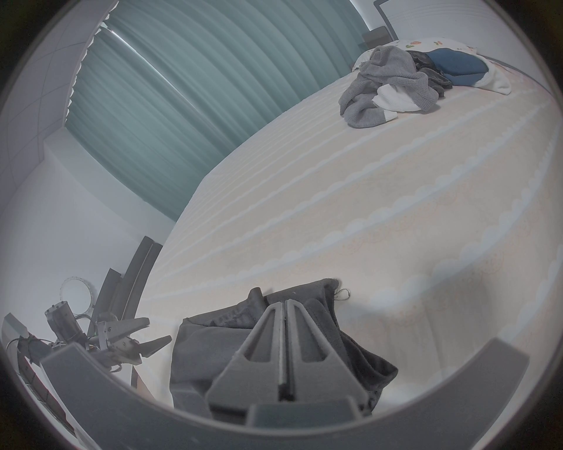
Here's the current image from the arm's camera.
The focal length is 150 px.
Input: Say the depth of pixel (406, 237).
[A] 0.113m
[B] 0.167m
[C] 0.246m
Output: [A] 0.113m
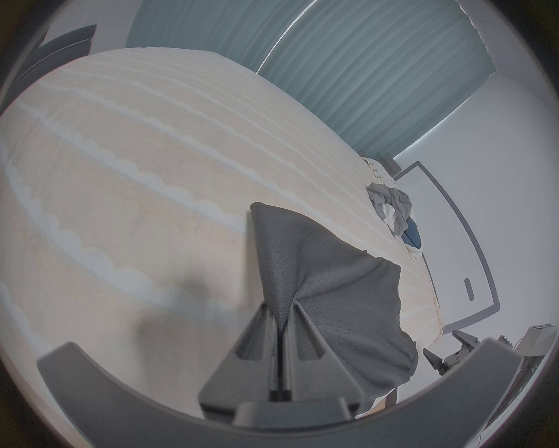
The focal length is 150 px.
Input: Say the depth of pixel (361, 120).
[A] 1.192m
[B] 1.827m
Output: [A] 1.192m
